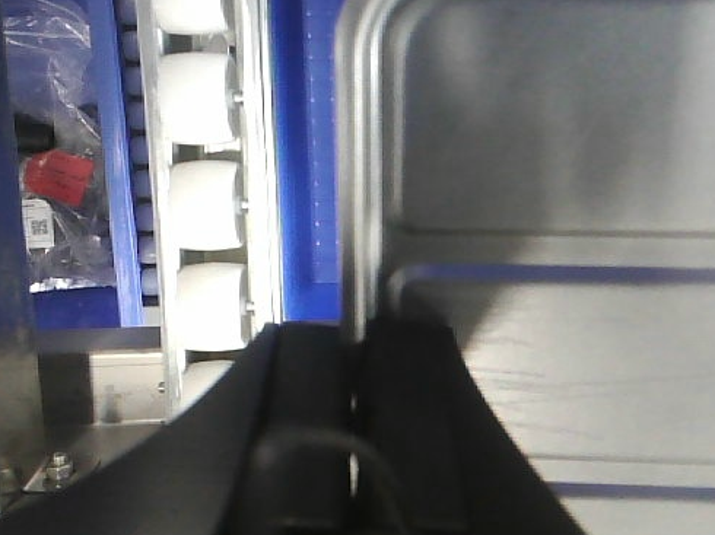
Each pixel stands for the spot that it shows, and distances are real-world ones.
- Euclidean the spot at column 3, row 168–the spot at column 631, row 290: 198 mm.
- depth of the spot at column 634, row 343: 124 mm.
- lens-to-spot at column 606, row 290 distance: 121 mm.
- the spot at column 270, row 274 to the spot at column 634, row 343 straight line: 168 mm.
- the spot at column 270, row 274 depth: 272 mm.
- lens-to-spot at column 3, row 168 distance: 231 mm.
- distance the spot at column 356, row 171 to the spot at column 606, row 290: 46 mm.
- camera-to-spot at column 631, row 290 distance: 121 mm.
